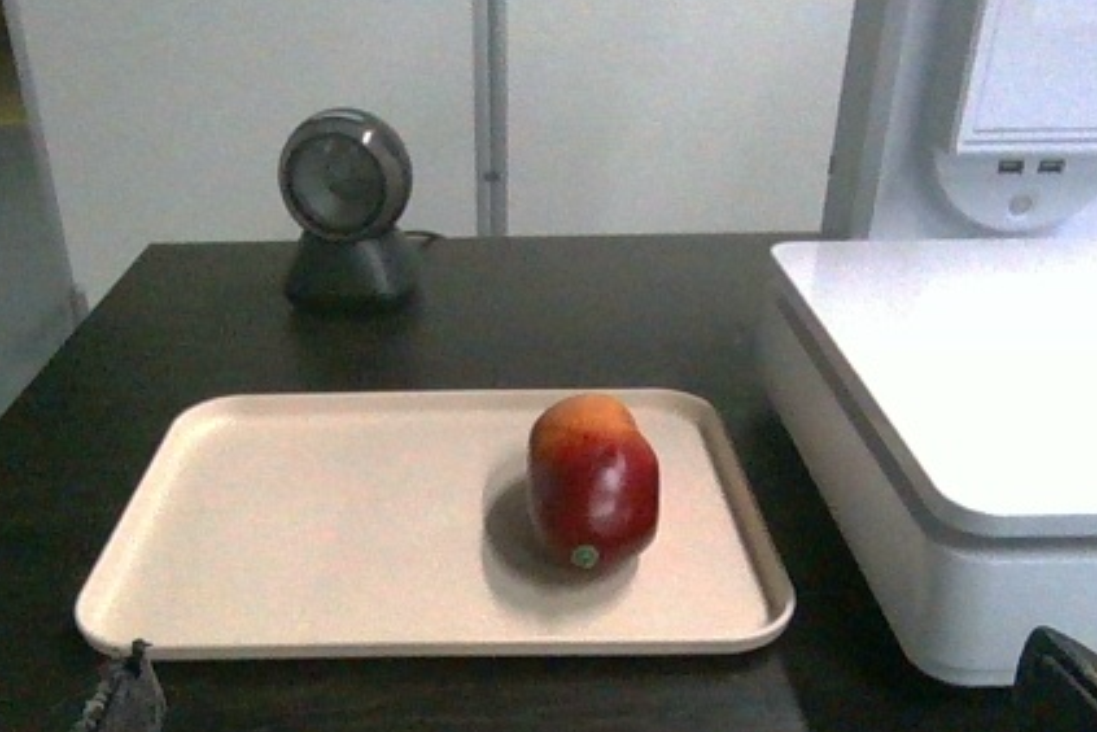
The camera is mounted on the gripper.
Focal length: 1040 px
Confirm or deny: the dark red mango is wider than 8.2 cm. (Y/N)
N
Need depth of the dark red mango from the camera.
The camera is 44.1 cm from the dark red mango.
